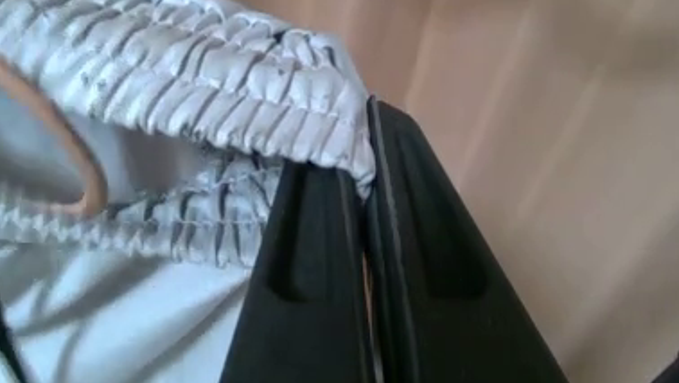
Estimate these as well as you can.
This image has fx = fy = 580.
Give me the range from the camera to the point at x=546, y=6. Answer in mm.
612 mm
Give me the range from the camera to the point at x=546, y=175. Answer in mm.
749 mm
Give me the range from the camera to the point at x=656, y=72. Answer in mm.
617 mm
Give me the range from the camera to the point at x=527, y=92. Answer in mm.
687 mm
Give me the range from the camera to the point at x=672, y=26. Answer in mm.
582 mm
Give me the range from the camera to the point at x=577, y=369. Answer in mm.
953 mm
